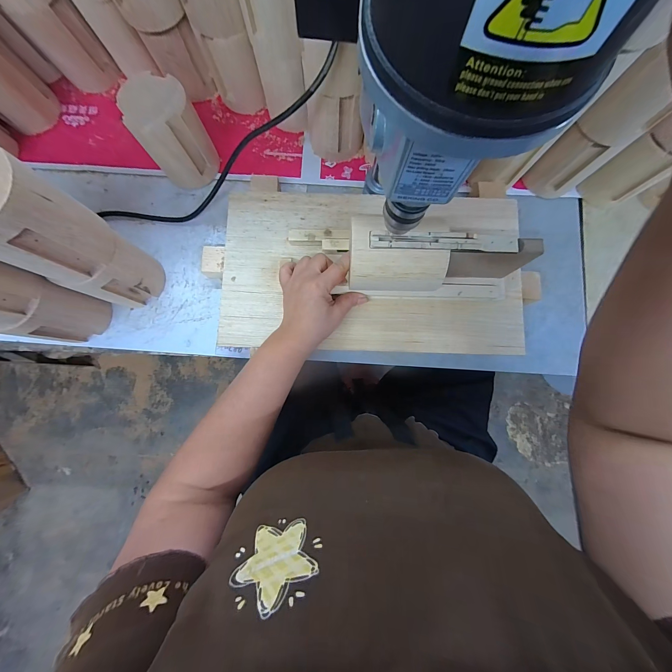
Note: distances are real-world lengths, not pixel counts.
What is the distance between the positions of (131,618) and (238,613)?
7.3 cm

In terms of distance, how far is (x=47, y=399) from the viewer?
1.031 meters

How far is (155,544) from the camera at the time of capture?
20.7 centimetres

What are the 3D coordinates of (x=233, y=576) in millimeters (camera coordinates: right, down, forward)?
(-58, 137, 161)

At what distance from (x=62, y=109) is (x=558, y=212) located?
0.758 meters

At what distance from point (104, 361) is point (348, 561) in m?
1.228

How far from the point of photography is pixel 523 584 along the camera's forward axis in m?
0.155

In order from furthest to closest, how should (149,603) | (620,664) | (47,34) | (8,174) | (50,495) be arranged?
(50,495)
(47,34)
(8,174)
(149,603)
(620,664)

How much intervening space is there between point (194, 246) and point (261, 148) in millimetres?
178

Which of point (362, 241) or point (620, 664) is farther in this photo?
point (362, 241)

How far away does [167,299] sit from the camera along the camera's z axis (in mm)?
392

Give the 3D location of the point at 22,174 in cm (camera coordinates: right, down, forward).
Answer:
(-23.6, -12.2, 21.3)

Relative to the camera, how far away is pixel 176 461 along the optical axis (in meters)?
0.259

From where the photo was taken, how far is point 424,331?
360mm

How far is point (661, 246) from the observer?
138 millimetres

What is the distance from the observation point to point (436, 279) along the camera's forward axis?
0.970 feet

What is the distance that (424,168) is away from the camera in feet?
0.514

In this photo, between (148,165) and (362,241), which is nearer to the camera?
(362,241)

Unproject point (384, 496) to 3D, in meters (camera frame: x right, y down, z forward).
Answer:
(0.034, 0.113, 0.199)

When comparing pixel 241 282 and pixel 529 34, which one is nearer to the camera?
pixel 529 34

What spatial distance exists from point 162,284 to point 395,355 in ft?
1.101

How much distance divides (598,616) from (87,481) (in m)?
1.391

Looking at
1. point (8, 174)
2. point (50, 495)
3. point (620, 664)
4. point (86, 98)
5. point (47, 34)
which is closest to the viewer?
point (620, 664)
